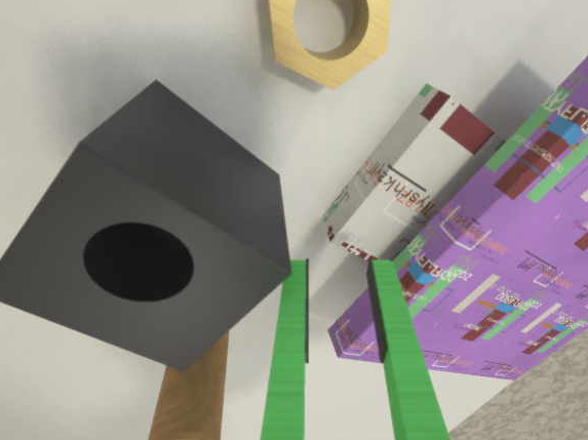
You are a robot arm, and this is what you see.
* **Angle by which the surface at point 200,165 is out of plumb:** 0 deg
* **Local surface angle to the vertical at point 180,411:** 0 deg
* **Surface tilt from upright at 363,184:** 0 deg
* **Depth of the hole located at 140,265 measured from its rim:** 3.0 centimeters
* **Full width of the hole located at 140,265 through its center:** 2.8 centimeters
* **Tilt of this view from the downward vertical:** 34 deg
